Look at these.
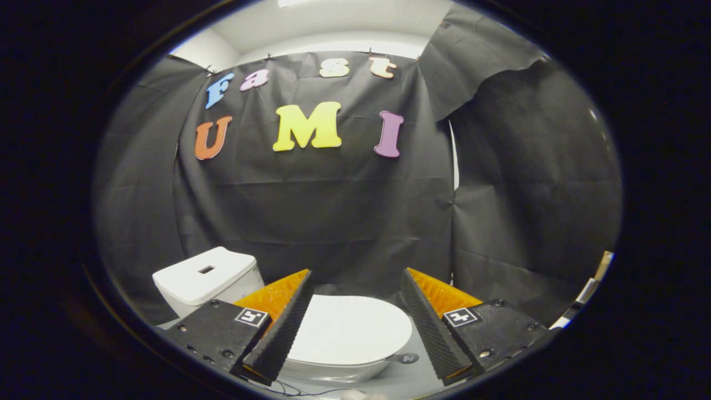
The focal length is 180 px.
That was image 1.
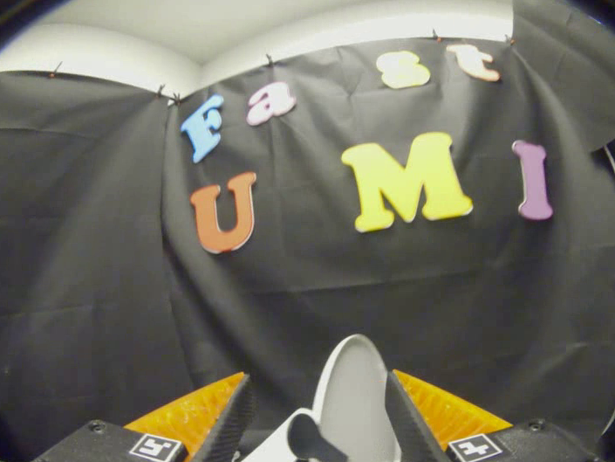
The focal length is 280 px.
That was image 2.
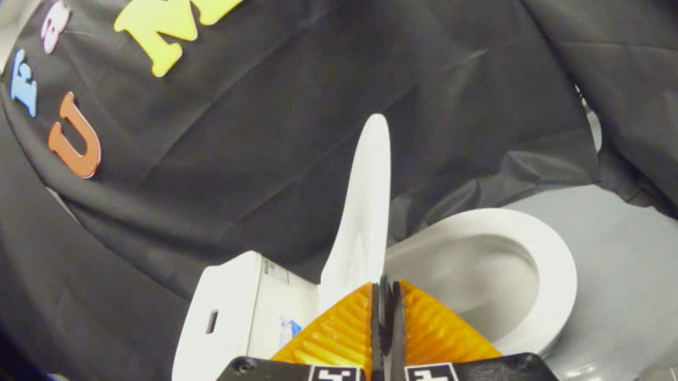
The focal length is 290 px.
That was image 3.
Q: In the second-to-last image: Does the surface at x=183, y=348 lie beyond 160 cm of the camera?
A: No.
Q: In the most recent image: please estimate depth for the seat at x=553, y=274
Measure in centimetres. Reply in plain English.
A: It's 33.2 cm away.
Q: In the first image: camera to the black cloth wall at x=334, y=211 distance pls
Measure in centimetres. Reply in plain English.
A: Close to 102.0 cm.
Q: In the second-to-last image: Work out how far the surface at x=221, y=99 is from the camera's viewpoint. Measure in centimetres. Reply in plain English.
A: It's about 118.3 cm away.
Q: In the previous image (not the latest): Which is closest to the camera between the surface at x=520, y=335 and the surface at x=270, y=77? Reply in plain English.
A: Closer: the surface at x=520, y=335
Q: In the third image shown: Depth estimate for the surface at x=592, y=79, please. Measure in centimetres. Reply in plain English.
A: Looks like 52.0 cm.
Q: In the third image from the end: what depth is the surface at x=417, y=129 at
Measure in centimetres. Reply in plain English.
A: Depth: 96.0 cm.
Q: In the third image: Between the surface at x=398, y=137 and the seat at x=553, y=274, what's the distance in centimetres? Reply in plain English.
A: Approximately 77.2 cm.
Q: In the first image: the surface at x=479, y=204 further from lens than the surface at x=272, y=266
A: No.
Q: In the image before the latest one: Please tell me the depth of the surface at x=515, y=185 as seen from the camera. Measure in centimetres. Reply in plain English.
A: Around 76.4 cm.
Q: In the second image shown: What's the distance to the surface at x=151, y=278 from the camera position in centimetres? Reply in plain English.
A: I'd estimate 104.7 cm.
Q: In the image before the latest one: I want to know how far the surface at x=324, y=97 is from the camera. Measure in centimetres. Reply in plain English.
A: Around 102.8 cm.
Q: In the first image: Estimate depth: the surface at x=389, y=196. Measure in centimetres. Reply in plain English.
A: Around 104.7 cm.
